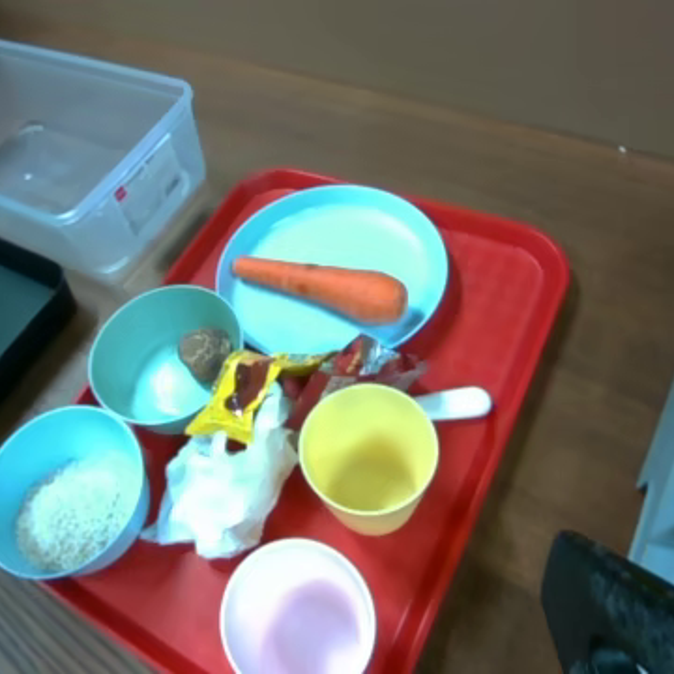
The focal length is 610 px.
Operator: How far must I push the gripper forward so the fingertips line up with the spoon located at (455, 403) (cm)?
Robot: 28.9cm
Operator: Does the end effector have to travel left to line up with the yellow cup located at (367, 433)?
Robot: No
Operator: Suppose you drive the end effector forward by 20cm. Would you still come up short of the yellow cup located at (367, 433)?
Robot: Yes
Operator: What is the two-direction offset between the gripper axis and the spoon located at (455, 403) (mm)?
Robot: Right 138mm / down 144mm
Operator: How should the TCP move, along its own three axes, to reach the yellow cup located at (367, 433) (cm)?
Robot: Right 7.1cm / down 14.2cm / forward 24.9cm
